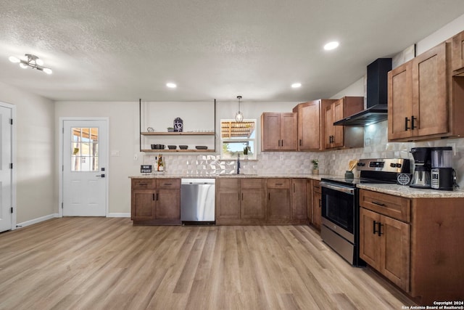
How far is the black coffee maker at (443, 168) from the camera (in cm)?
189.4
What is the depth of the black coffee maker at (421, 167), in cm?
204.1
